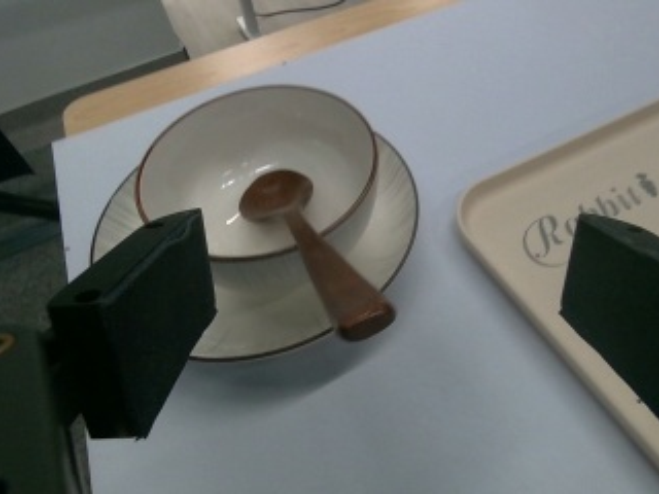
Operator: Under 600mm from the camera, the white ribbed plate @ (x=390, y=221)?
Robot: Yes
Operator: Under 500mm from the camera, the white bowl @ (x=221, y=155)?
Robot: Yes
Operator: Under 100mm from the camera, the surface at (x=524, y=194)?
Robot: No
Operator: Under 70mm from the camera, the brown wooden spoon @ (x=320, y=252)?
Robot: No
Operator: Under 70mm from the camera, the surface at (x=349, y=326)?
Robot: No
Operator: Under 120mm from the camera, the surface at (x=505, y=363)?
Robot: No
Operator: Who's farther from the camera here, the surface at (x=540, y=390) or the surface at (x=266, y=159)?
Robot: The surface at (x=266, y=159)
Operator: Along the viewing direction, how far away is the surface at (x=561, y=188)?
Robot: 269mm
